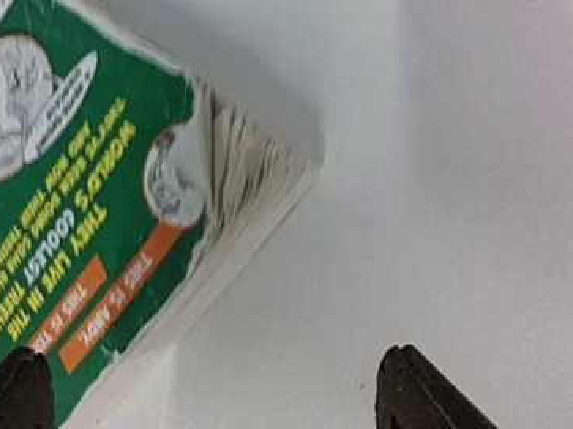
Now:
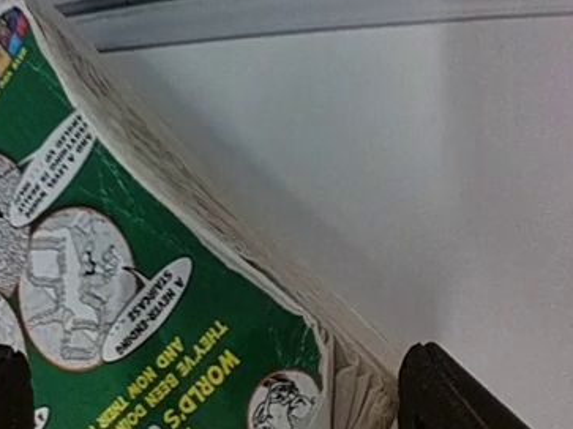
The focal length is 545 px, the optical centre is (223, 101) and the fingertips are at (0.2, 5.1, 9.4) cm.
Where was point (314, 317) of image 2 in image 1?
[194, 72]
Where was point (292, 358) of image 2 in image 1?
[177, 114]
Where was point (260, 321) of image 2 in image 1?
[151, 89]
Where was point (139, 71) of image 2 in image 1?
out of view
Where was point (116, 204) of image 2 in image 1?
[37, 24]
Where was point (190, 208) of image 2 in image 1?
[96, 8]
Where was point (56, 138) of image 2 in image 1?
out of view
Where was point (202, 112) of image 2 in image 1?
out of view
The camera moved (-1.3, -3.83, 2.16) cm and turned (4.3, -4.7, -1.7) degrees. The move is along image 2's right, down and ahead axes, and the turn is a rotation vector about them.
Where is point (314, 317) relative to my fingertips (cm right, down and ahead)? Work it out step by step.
Same point in image 1: (194, 72)
Lens distortion: too large to triangulate
Depth by eye ≈ 10.5 cm
Right of the camera ≈ 1.9 cm
Down from the camera ≈ 4.4 cm
From the fingertips = (right, down, depth) − fingertips = (1.9, 4.4, 10.5) − (0.2, 5.1, 9.4) = (1.7, -0.7, 1.1) cm
Between the fingers? maybe
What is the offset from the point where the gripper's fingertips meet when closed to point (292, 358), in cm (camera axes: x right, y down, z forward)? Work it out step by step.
Same point in image 1: (177, 114)
Lens distortion: too large to triangulate
Depth by eye ≈ 10.4 cm
Right of the camera ≈ 1.4 cm
Down from the camera ≈ 5.3 cm
From the fingertips = (right, down, depth) − fingertips = (1.4, 5.3, 10.4) − (0.2, 5.1, 9.4) = (1.2, 0.2, 1.0) cm
Between the fingers? maybe
